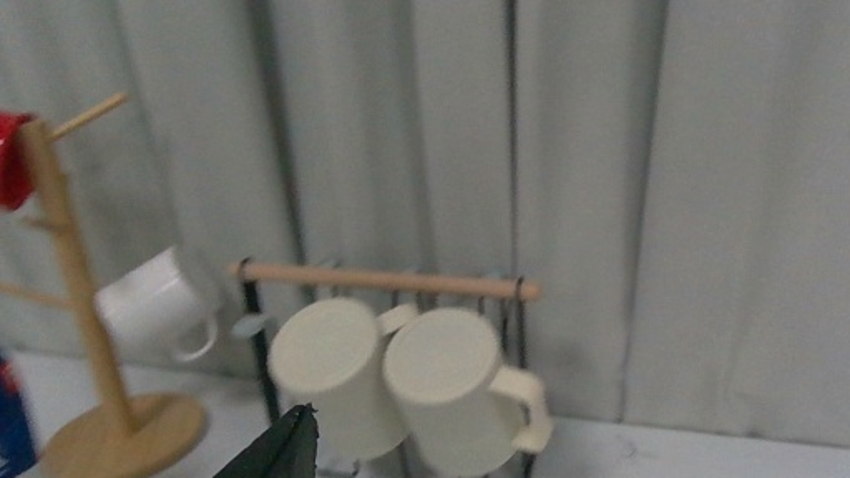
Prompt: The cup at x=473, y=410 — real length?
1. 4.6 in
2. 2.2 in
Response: 1

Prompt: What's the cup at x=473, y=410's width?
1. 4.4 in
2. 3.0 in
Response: 2

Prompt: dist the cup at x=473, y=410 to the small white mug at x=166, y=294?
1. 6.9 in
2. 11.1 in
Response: 2

